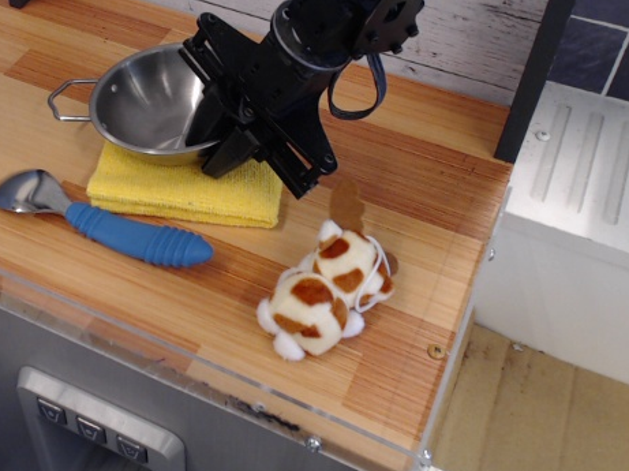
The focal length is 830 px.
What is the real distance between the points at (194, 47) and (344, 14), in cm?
10.6
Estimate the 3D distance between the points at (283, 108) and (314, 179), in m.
0.04
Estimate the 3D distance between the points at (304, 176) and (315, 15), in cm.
8.9
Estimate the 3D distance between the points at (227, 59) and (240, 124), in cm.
3.7
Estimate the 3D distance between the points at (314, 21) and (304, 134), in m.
0.07
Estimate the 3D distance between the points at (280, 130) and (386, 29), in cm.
7.6
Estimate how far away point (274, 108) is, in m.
0.40
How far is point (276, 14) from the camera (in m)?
0.37
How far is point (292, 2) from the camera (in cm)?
36.8
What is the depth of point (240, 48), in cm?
41.6
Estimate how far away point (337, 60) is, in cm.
37.1
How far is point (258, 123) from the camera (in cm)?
41.9
